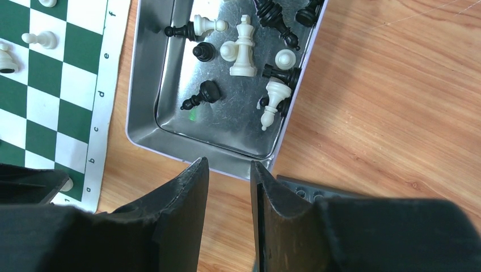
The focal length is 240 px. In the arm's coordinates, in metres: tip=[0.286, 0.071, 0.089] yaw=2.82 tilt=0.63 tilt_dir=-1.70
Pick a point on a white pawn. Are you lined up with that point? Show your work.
White pawn: at (45, 39)
Where the gripper would land if lowered straight down: (244, 134)
Offset right in the image ≈ -0.182 m
Offset up in the image ≈ 0.087 m
Image right, in the arm's axes = (cos(yaw), sin(yaw)) = (cos(2.82), sin(2.82)) = (-0.949, 0.316)
Image up, in the arm's axes = (-sin(yaw), cos(yaw)) = (-0.316, -0.949)
Move = offset right × image right + offset up × image up = -0.182 × (-0.949, 0.316) + 0.087 × (-0.316, -0.949) = (0.145, -0.140) m
New position = tip + move = (0.286, 0.071) + (0.145, -0.140) = (0.431, -0.069) m
Distance to move = √(0.145² + (-0.140)²) = 0.202 m
Lined up (within 0.02 m)? 0.202 ≥ 0.02, so no
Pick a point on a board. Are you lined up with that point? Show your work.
Board: at (57, 93)
Where the gripper would land if lowered straight down: (244, 134)
Offset right in the image ≈ -0.188 m
Offset up in the image ≈ 0.037 m
Image right, in the arm's axes = (cos(yaw), sin(yaw)) = (cos(2.82), sin(2.82)) = (-0.949, 0.316)
Image up, in the arm's axes = (-sin(yaw), cos(yaw)) = (-0.316, -0.949)
Move = offset right × image right + offset up × image up = -0.188 × (-0.949, 0.316) + 0.037 × (-0.316, -0.949) = (0.167, -0.095) m
New position = tip + move = (0.286, 0.071) + (0.167, -0.095) = (0.453, -0.024) m
Distance to move = √(0.167² + (-0.095)²) = 0.192 m
Lined up (within 0.02 m)? 0.192 ≥ 0.02, so no
